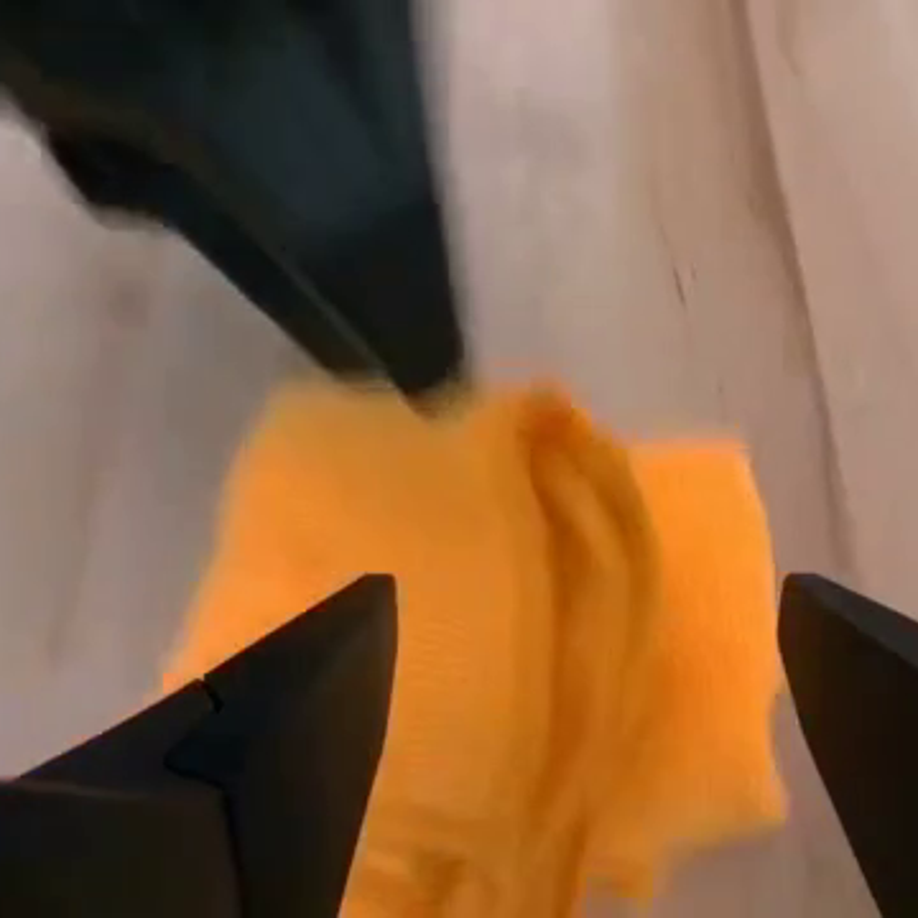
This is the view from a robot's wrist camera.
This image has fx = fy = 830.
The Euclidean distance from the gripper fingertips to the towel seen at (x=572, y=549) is 0.06 m.
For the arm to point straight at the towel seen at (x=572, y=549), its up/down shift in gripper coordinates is 0.02 m down.
